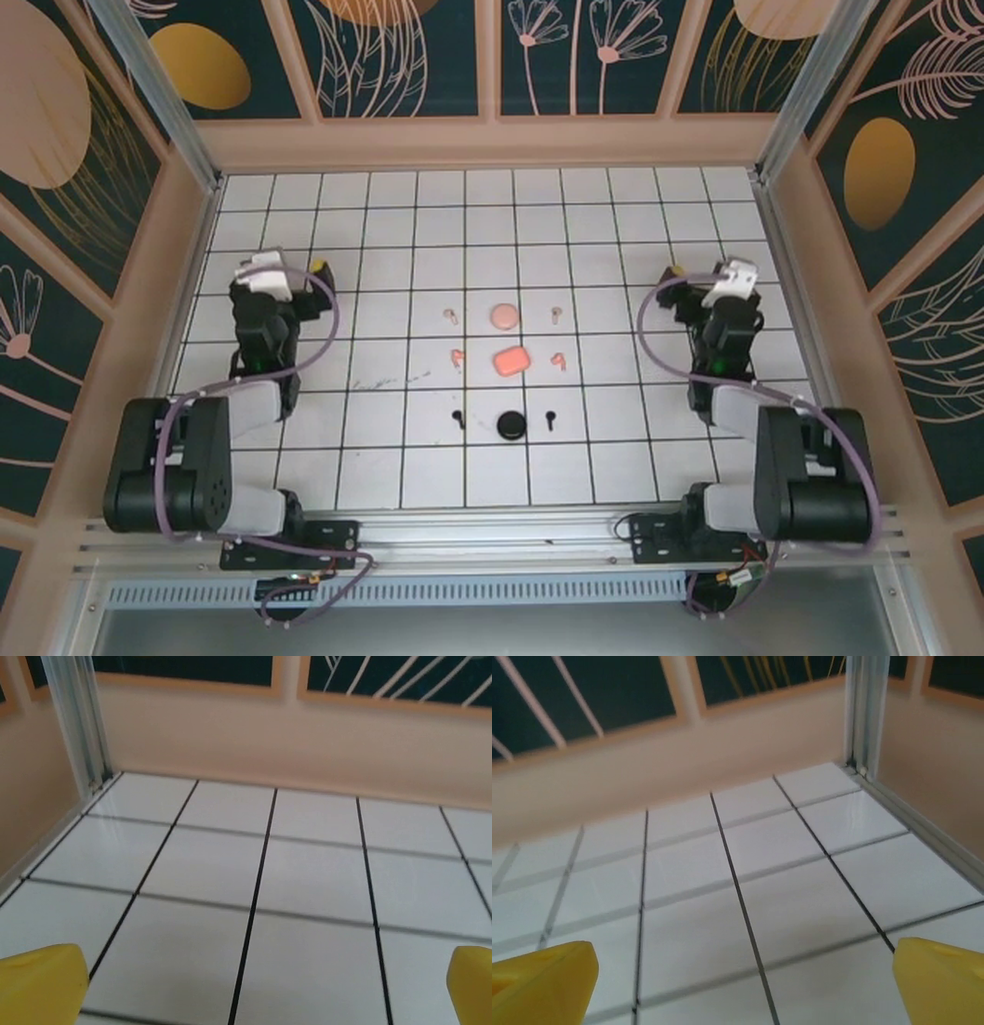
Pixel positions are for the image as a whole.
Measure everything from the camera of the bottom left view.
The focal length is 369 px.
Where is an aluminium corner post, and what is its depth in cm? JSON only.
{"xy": [73, 707], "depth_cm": 44.6}
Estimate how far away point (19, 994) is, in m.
0.07
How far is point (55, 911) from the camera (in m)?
0.29
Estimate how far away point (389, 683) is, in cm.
40.7
